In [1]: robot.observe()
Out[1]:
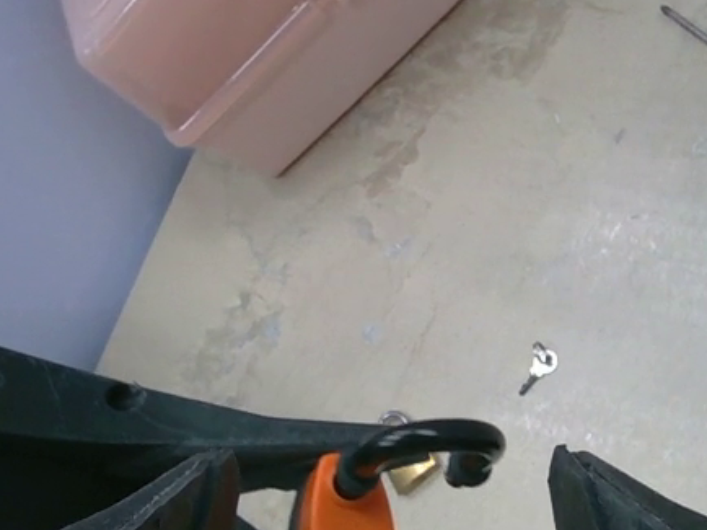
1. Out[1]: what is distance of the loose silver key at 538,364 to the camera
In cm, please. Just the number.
46.8
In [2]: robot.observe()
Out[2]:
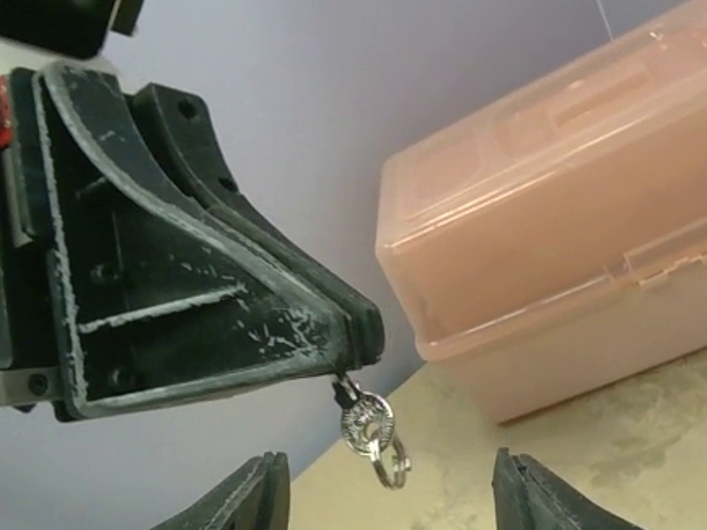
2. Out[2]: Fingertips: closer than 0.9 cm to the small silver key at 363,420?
no
